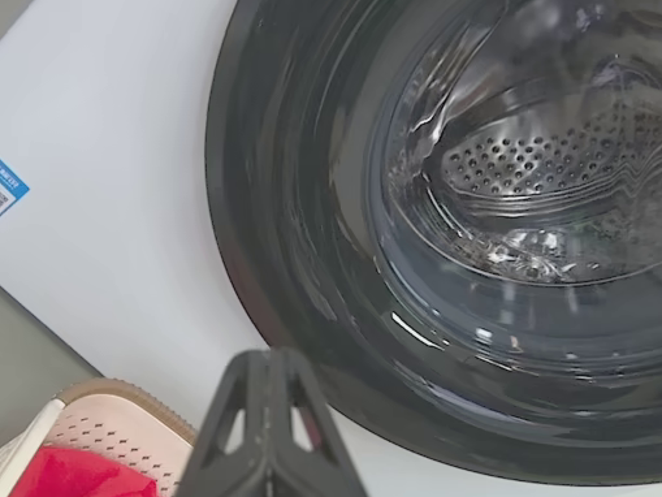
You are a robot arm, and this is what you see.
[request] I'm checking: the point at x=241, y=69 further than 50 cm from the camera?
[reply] no
